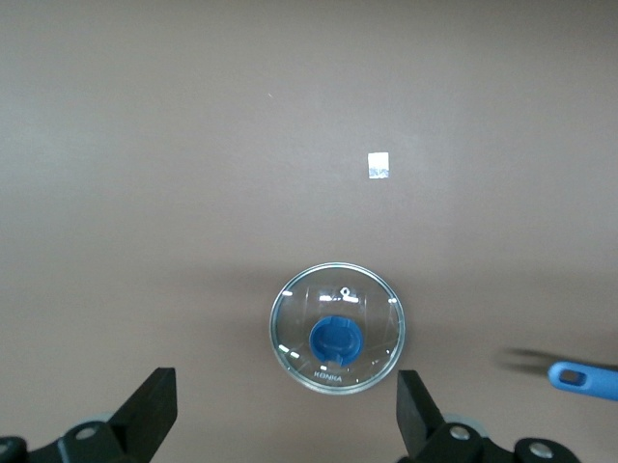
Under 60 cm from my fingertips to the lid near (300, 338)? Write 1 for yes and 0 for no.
1

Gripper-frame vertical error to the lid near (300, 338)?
down: 9.7 cm

